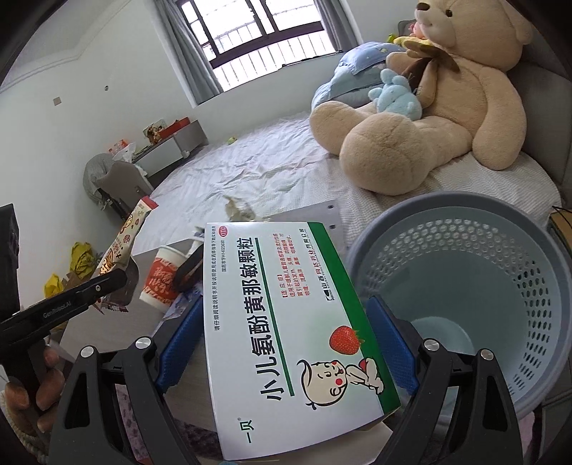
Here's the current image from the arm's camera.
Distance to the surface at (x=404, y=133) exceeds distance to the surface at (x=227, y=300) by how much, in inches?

8.2

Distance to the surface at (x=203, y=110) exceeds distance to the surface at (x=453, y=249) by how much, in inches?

50.0

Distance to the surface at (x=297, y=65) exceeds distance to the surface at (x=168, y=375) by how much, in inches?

46.9

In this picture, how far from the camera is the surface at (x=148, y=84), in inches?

50.3

